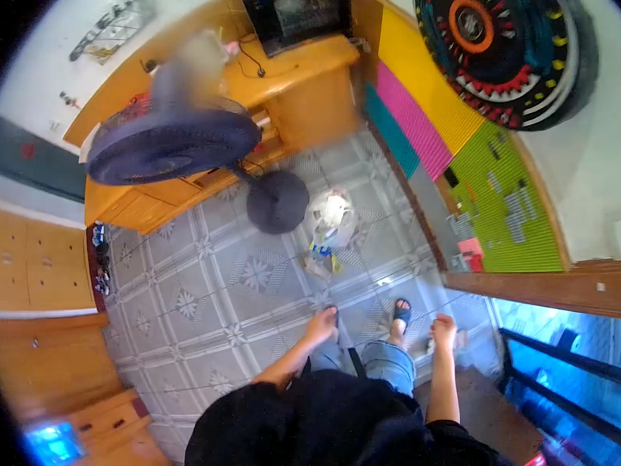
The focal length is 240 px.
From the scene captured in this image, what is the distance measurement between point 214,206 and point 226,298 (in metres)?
0.592

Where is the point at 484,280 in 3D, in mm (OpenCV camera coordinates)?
(628, 172, 691)

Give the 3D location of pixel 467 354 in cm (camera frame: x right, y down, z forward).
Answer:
(89.6, 71.4, 103.9)

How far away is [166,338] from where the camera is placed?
54.90 inches

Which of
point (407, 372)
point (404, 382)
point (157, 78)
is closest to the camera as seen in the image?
point (157, 78)

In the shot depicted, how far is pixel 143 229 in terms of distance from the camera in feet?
4.834

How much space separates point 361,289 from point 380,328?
0.812ft

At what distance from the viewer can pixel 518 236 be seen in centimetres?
44.1

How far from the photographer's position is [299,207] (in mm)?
1327

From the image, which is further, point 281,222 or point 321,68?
point 281,222

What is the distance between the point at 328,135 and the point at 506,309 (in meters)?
1.566

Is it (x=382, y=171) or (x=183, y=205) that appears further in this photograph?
(x=183, y=205)

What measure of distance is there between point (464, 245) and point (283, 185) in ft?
3.285

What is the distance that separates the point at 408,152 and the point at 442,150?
0.947ft

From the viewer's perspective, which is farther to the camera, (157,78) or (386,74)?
(386,74)

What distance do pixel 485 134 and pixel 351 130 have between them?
0.937 m

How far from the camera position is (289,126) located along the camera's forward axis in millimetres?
1190

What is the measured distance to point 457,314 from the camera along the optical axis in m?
1.122

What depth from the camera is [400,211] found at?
4.245 ft

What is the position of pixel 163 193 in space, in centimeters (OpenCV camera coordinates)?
(-100.0, -27.0, 138.1)

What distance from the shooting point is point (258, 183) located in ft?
4.658

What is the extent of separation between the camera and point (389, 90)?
81.2 cm

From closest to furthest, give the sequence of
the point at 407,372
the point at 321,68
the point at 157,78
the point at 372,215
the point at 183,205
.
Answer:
the point at 157,78 < the point at 407,372 < the point at 321,68 < the point at 372,215 < the point at 183,205
